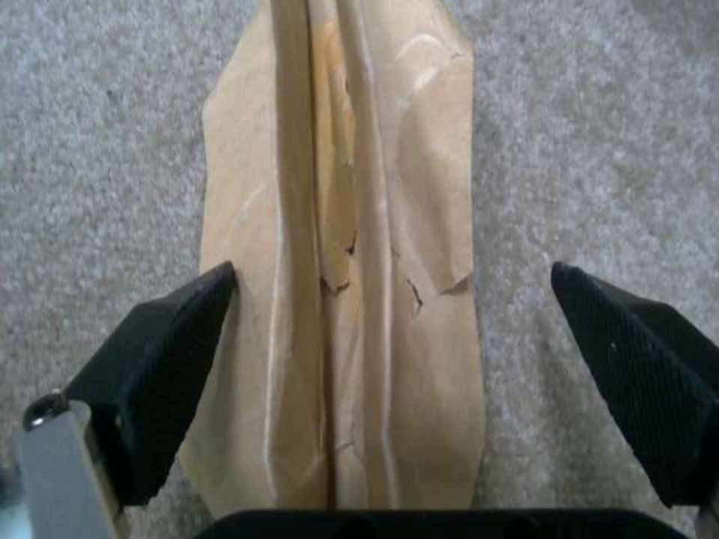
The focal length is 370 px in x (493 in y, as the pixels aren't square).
(1) which is nearer, point (303, 45) or point (58, 427)
Solution: point (58, 427)
(2) which is nearer, point (554, 320) or point (274, 150)
Solution: point (274, 150)
(3) For this image, determine the depth of point (315, 337). In cm, please.
Solution: 11.4
